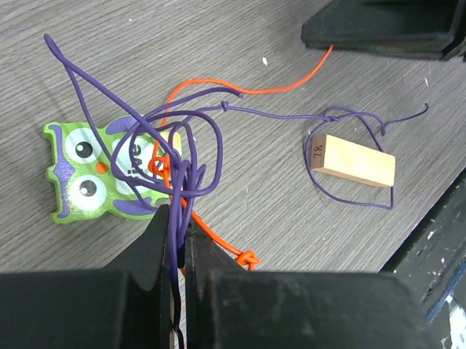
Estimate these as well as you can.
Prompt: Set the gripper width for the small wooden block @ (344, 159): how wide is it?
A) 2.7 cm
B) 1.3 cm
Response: A

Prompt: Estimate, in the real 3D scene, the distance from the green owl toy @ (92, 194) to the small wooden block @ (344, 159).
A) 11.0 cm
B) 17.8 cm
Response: B

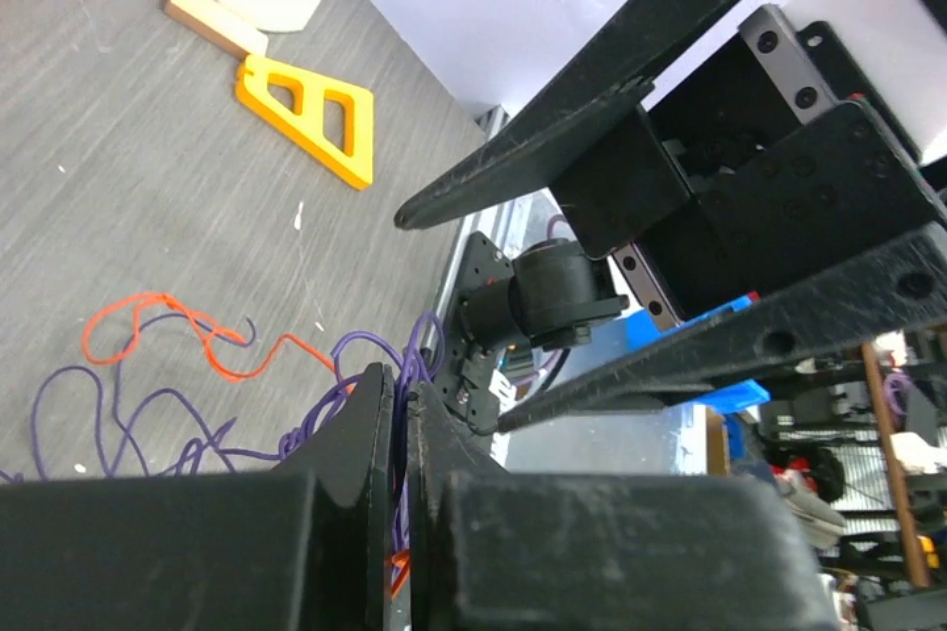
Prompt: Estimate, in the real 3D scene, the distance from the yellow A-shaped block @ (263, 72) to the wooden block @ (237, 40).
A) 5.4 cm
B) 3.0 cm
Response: B

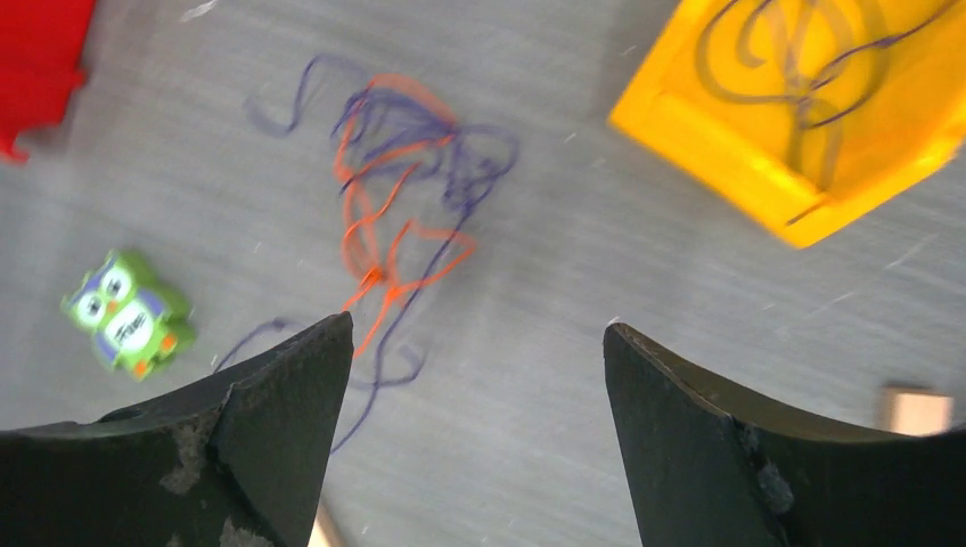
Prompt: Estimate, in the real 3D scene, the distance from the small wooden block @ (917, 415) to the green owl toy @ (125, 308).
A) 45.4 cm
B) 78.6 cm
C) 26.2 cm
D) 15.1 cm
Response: A

